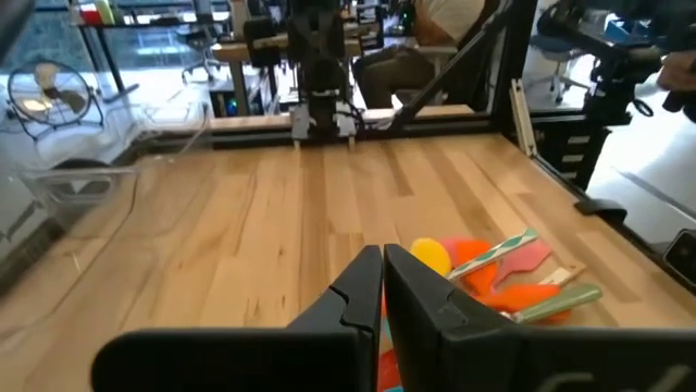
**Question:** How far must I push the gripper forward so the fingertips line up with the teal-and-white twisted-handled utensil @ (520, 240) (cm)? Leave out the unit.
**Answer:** 24.4

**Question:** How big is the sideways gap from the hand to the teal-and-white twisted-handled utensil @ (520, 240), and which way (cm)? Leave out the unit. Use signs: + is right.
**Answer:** +17.2

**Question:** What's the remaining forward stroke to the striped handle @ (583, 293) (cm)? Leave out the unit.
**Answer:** 18.2

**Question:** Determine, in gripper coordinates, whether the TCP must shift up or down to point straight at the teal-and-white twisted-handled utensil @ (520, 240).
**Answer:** down

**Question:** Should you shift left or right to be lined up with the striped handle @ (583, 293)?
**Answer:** right

